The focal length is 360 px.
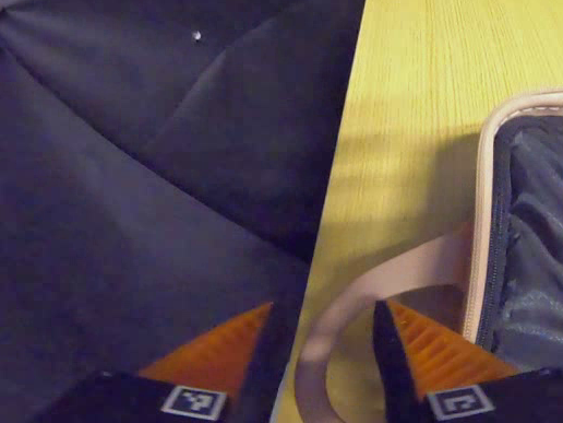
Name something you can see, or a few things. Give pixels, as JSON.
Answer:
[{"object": "yellow wooden table", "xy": [417, 79]}]

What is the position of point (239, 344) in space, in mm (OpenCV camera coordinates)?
(-16, 54, 115)

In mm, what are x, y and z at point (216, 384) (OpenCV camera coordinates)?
(-20, 58, 90)

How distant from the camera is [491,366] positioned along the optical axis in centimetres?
8.6

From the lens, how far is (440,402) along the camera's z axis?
70 millimetres

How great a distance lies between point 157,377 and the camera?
90 mm

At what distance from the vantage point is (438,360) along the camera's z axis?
96mm

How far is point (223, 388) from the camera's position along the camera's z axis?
0.09m

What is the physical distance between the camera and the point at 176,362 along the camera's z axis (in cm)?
10.0

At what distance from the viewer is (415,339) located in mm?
112

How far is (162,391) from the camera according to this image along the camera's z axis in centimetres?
7.9
